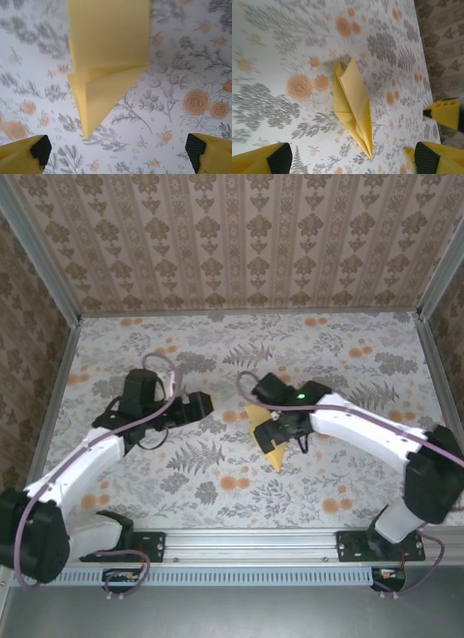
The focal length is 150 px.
Operator: In the direction the gripper is pointing, how far off is the plane at (x=352, y=103), in inches? Format: JSON
Robot: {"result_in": 7}
